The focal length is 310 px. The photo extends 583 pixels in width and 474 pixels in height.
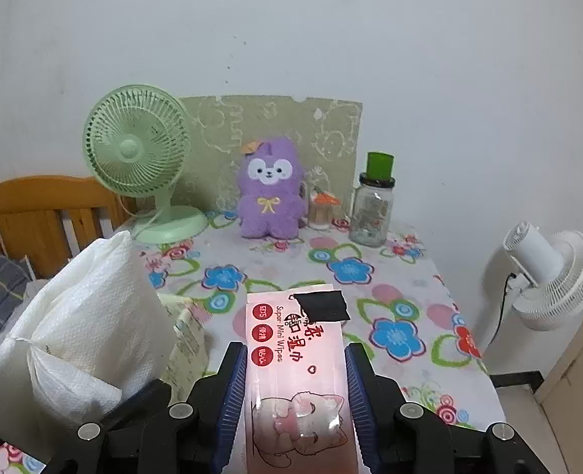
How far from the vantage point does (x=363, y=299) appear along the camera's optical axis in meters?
0.47

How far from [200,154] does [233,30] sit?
0.31 meters

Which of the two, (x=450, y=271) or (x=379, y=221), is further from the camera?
(x=450, y=271)

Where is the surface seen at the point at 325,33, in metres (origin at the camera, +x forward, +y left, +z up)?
(0.575, -0.071, 0.451)

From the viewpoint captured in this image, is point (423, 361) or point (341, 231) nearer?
point (423, 361)

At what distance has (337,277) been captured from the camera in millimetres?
522

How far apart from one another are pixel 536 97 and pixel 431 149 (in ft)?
1.19

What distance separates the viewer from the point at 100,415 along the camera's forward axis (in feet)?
0.25

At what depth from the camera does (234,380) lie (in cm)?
9.2

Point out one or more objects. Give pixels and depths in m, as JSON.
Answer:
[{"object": "worktop", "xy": [430, 301], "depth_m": 0.469}]

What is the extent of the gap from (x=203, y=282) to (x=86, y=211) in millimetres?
533

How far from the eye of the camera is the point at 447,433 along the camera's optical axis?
0.06 m

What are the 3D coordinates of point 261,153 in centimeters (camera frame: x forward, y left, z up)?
(65.6, 6.5, 18.1)

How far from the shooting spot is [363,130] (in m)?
0.67

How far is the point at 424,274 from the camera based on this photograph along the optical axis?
21.39 inches

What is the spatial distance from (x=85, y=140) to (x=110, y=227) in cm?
38.5

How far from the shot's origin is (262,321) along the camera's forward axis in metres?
0.13

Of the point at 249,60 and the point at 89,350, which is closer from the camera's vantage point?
the point at 89,350
